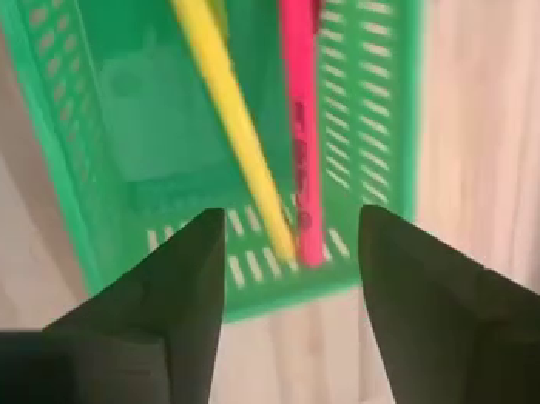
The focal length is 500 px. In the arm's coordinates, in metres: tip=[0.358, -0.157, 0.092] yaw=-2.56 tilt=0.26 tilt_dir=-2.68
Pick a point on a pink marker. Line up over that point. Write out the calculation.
Pink marker: pixel (297, 45)
Going straight down, the gripper lands at: (222, 116)
Gap right in the image ≈ 0.027 m
Gap up in the image ≈ 0.023 m
Image right, in the arm's axes = (cos(yaw), sin(yaw)) = (cos(-2.56), sin(-2.56)) = (-0.836, -0.549)
Image up, in the arm's axes = (-sin(yaw), cos(yaw)) = (0.549, -0.836)
Move = gap right × image right + gap up × image up = 0.027 × (-0.836, -0.549) + 0.023 × (0.549, -0.836) = (-0.010, -0.034) m
Target = tip + move = (0.358, -0.157) + (-0.010, -0.034) = (0.348, -0.191) m
Distance to move = √((-0.010)² + (-0.034)²) = 0.035 m
Already lined up (within 0.02 m)? 0.035 ≥ 0.02, so no
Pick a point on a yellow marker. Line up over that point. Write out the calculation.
Yellow marker: pixel (205, 62)
Going straight down, the gripper lands at: (222, 116)
Gap right in the image ≈ -0.005 m
Gap up in the image ≈ 0.019 m
Image right, in the arm's axes = (cos(yaw), sin(yaw)) = (cos(-2.56), sin(-2.56)) = (-0.836, -0.549)
Image up, in the arm's axes = (-sin(yaw), cos(yaw)) = (0.549, -0.836)
Move = gap right × image right + gap up × image up = -0.005 × (-0.836, -0.549) + 0.019 × (0.549, -0.836) = (0.015, -0.013) m
Target = tip + move = (0.358, -0.157) + (0.015, -0.013) = (0.373, -0.170) m
Distance to move = √(0.015² + (-0.013)²) = 0.01985 m
Already lined up (within 0.02 m)? 0.01985 < 0.02, so yes
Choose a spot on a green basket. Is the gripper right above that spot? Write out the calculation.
Green basket: pixel (81, 93)
Going straight down, the gripper lands at: (222, 116)
Gap right in the image ≈ -0.047 m
Gap up in the image ≈ 0.011 m
Image right, in the arm's axes = (cos(yaw), sin(yaw)) = (cos(-2.56), sin(-2.56)) = (-0.836, -0.549)
Image up, in the arm's axes = (-sin(yaw), cos(yaw)) = (0.549, -0.836)
Move = gap right × image right + gap up × image up = -0.047 × (-0.836, -0.549) + 0.011 × (0.549, -0.836) = (0.045, 0.017) m
Target = tip + move = (0.358, -0.157) + (0.045, 0.017) = (0.403, -0.140) m
Distance to move = √(0.045² + 0.017²) = 0.048 m
Lined up (within 0.02 m)? 0.048 ≥ 0.02, so no
